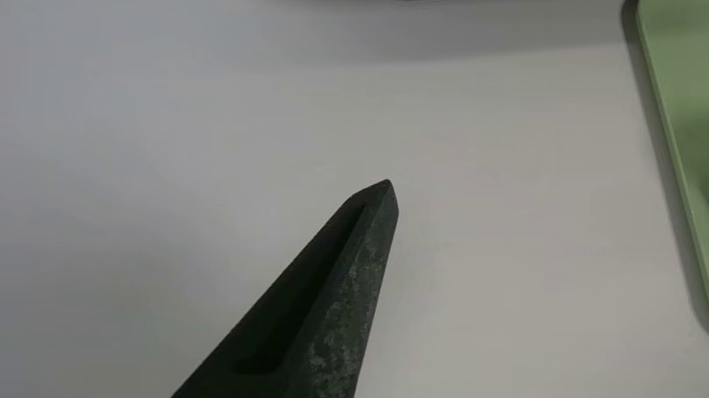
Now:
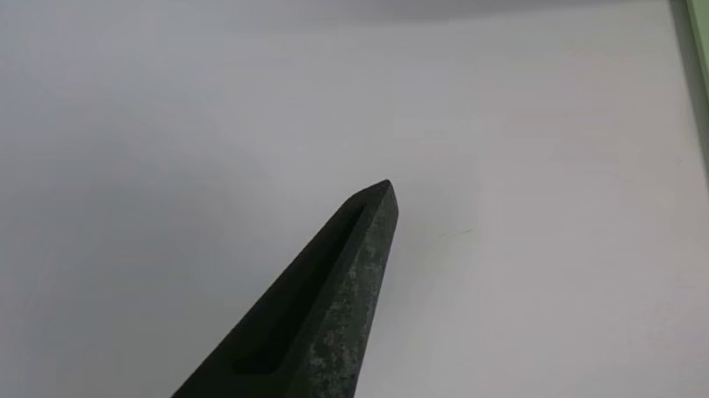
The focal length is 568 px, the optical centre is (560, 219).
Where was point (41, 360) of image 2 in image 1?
[43, 370]
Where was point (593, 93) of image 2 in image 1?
[562, 124]
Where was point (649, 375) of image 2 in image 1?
[619, 374]
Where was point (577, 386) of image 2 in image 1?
[553, 385]
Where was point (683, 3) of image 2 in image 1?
[639, 47]
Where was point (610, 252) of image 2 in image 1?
[580, 263]
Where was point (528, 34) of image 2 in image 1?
[503, 73]
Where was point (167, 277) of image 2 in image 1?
[167, 290]
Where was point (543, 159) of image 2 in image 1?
[518, 182]
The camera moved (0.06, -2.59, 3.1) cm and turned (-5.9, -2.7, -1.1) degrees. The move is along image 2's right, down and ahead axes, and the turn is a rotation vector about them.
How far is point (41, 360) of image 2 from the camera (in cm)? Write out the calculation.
Same point in image 1: (43, 370)
Lens distortion: too large to triangulate
Depth by eye ≈ 26.3 cm
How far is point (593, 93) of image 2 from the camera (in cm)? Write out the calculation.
Same point in image 1: (562, 124)
Lens distortion: small
Corrected for the turn = (562, 124) rotated by (5.9, 2.7, 1.1) degrees = (592, 63)
Shift in y = 63 - 93 = -30 px
Pixels from centre = 63 - 219 = -156 px
Depth = (focal length × move down - pixels from centre × move ahead) / shift = (568 × (-2.59) - (-156) × 3.1) / (-30) = (-1471.12 - (-483.6)) / (-30) = -987.52 / (-30) = 32.9 cm
